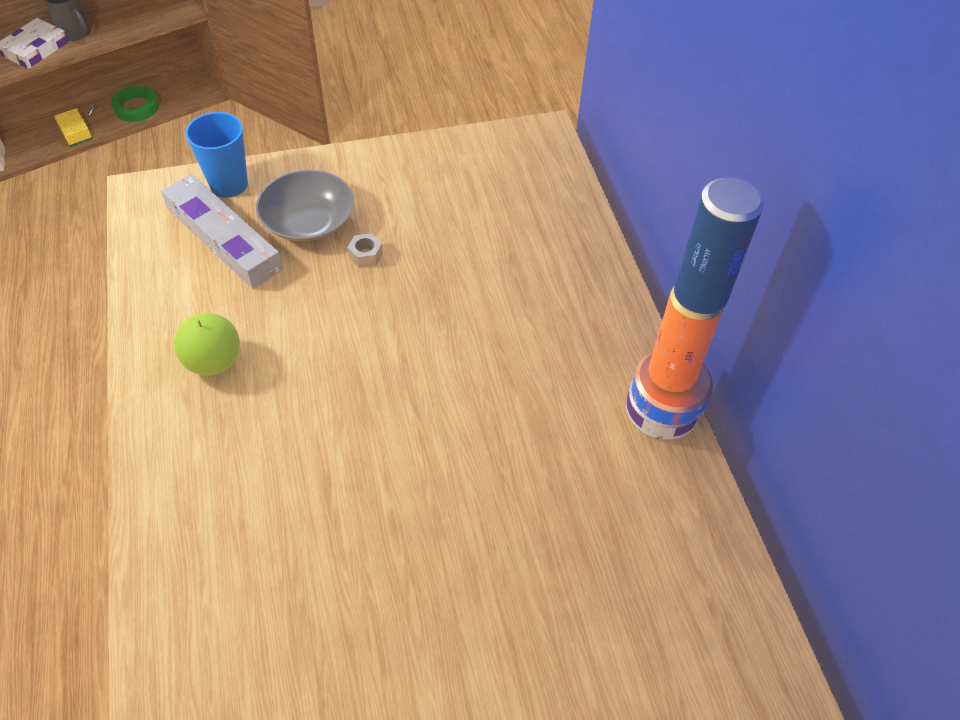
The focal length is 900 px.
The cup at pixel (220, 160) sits 117.3 centimeters from the camera.
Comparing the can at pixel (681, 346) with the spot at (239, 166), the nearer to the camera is the can at pixel (681, 346).
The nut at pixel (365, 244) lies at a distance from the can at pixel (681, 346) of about 46.5 centimeters.
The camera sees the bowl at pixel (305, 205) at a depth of 122.5 centimeters.
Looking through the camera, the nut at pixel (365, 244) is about 117.9 centimeters away.
